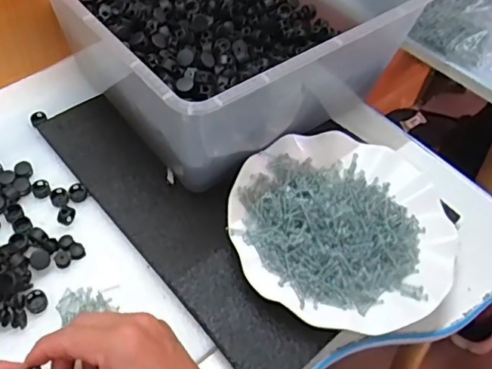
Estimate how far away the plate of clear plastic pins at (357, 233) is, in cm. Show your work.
Edges: (228, 233), (458, 233)
True size ≈ 19.6 cm
Apparent size = 458 − 228 = 230 px
Focal length ≈ 520 px
Distance = focal length × true size ÷ apparent size = 520 × 19.6 ÷ 230 = 44.3 cm
